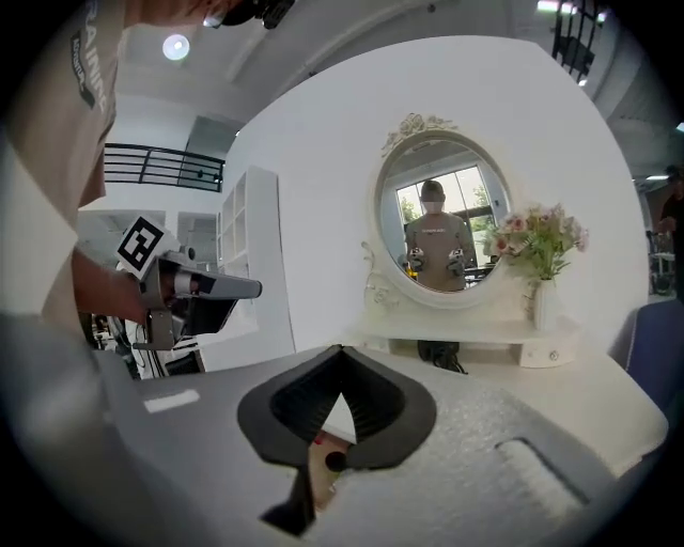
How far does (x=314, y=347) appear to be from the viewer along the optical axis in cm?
92.7

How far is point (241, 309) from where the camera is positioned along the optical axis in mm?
1326

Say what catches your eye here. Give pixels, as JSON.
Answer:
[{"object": "drawer", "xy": [543, 354]}]

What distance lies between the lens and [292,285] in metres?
1.029

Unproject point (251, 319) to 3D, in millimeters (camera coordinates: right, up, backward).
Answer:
(-717, -397, -1146)

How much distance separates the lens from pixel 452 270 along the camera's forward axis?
0.470 metres

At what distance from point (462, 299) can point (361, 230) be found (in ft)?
1.500

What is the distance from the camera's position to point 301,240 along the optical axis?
0.933 metres

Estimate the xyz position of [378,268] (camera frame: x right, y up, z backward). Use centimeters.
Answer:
(13.7, 0.4, -59.8)

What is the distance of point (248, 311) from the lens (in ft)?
4.149

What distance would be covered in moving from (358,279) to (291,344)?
761 mm

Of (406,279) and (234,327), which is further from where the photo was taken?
(234,327)

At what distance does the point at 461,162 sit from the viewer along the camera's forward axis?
40.9 centimetres

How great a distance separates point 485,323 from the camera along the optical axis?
1.207 feet

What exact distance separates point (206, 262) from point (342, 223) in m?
3.433

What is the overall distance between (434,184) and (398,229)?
208mm

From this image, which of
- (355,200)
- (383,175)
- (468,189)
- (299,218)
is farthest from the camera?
(299,218)

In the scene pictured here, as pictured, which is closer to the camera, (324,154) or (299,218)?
(324,154)
